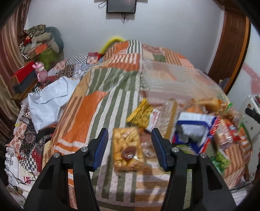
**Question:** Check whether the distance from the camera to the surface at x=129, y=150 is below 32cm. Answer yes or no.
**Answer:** yes

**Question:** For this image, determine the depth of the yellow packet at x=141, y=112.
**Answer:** about 20.2cm

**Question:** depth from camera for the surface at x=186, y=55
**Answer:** about 155.6cm

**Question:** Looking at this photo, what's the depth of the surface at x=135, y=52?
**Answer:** about 56.1cm

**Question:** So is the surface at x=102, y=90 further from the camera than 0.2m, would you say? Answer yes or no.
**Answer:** yes

